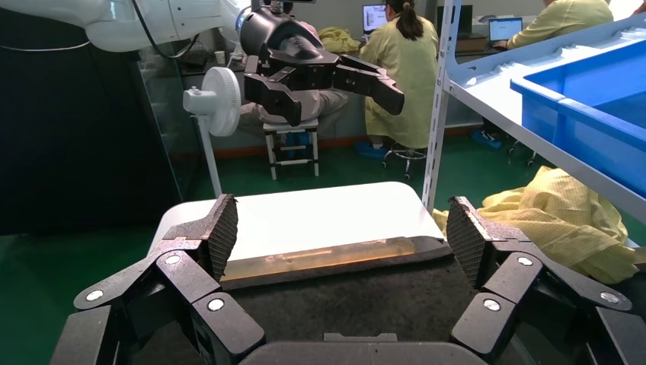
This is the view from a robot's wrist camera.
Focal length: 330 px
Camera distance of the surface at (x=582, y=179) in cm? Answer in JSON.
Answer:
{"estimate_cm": 34.5}
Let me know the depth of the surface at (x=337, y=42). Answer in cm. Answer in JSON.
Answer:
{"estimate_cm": 278.6}
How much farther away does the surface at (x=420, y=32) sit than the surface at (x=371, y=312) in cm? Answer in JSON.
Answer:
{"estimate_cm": 164.0}
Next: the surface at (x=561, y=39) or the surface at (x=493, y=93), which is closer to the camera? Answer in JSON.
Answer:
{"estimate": "surface at (x=493, y=93)"}
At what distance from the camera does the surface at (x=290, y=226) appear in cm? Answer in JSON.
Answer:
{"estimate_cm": 68.4}
